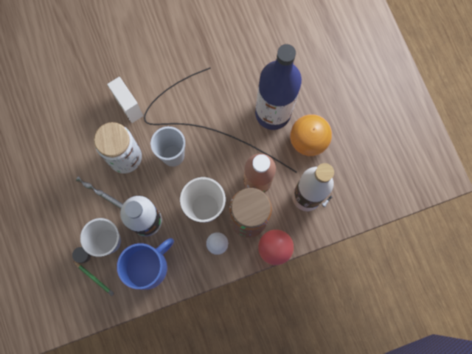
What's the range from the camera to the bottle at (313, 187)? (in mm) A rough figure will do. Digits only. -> 995
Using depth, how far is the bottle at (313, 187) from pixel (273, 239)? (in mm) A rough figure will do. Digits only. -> 146
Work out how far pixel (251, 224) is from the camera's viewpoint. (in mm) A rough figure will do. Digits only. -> 1001
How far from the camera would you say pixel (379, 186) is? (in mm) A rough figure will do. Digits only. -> 1171
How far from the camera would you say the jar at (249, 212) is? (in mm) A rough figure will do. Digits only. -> 1006
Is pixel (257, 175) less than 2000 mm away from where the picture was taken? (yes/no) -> yes
